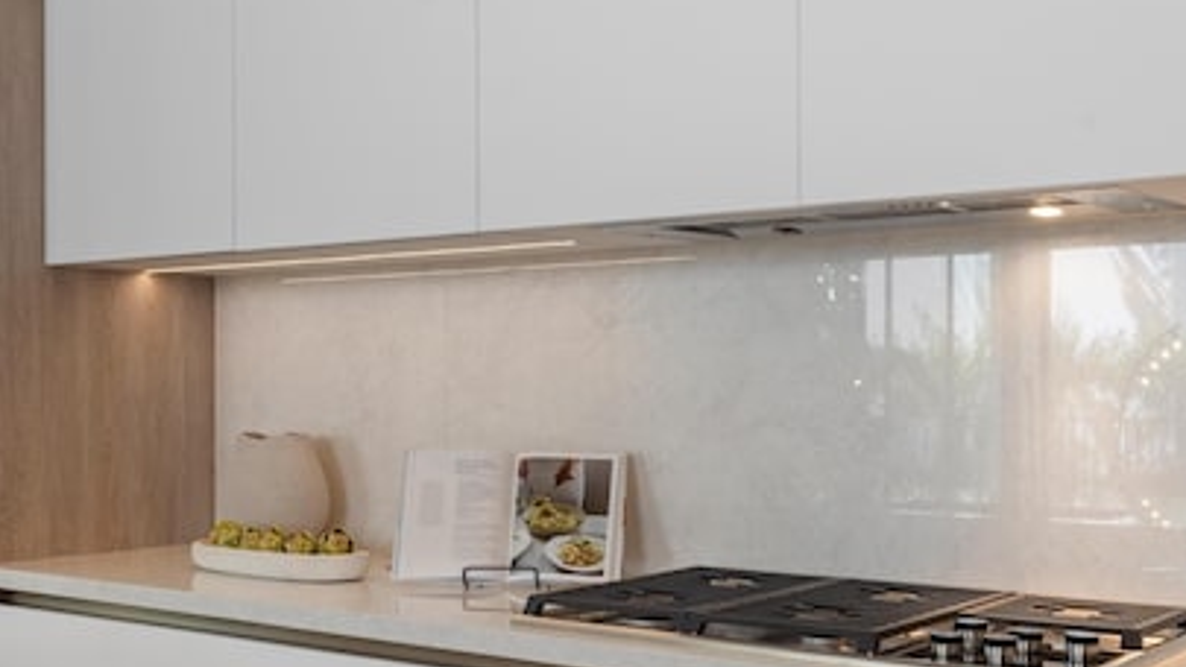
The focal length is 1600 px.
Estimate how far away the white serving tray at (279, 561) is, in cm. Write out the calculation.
Edge pixels: (190, 558), (367, 568)
True span ≈ 32.3 cm
Apparent span = √((367 − 190)² + (568 − 558)²) = 177 px
Distance = focal length × true span ÷ apparent span = 1600 × 32.3 ÷ 177 = 292.0 cm
